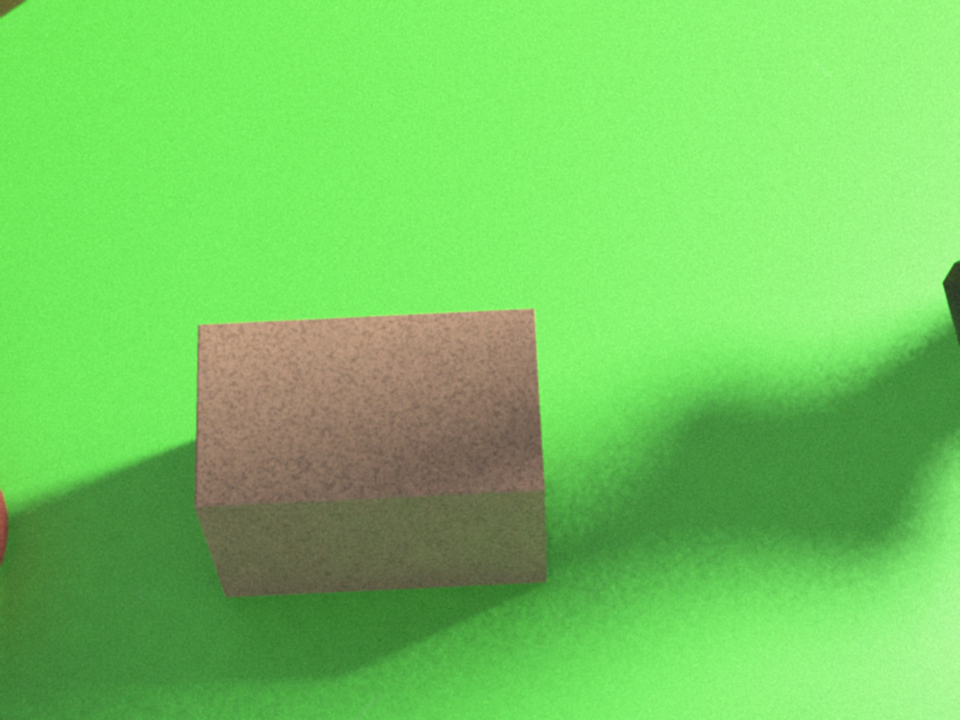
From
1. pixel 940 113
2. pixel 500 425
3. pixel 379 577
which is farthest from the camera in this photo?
pixel 940 113

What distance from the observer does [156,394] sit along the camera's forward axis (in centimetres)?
91.9

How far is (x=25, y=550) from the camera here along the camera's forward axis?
2.925ft

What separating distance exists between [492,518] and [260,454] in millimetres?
83

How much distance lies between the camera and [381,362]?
82.7cm

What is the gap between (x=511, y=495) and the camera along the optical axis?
80.7cm

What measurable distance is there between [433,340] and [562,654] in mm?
127

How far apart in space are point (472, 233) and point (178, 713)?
0.732ft

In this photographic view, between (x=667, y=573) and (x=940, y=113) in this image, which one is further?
(x=940, y=113)

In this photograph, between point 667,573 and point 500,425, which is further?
point 667,573

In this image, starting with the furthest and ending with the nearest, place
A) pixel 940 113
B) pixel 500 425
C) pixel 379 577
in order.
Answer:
pixel 940 113, pixel 379 577, pixel 500 425

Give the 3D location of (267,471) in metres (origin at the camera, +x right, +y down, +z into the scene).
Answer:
(-0.072, 0.038, 0.810)

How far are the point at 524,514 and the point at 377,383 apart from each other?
0.068 m

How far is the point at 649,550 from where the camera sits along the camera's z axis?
34.79 inches

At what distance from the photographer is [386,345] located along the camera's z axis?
0.830 m

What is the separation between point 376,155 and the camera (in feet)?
3.165

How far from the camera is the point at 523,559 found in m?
0.858

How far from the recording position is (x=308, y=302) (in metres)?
0.935

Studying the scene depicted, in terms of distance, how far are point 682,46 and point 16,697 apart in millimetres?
373

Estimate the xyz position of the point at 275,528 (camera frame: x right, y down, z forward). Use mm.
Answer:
(-70, 58, 824)

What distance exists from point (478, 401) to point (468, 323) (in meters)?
0.030

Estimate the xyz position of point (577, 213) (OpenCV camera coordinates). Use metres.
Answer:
(0.039, -0.058, 0.950)

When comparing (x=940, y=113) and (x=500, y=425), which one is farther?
(x=940, y=113)
